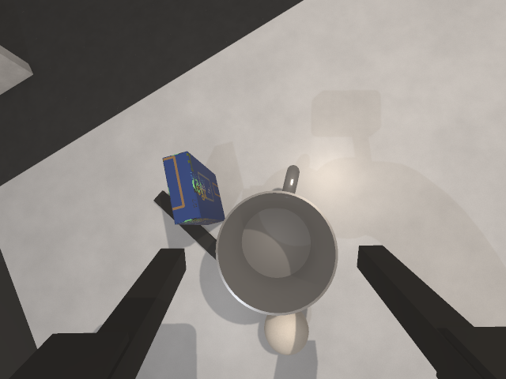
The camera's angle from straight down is 10 deg.
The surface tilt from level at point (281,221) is 0 deg.
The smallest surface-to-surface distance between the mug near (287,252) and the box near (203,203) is 1.7 cm.
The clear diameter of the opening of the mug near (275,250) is 7.6 cm.
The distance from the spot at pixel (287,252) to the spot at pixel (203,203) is 10.4 cm.
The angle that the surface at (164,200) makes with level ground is 0 deg.
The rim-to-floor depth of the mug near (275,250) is 8.9 cm.
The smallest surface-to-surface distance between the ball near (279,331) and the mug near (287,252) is 1.9 cm.
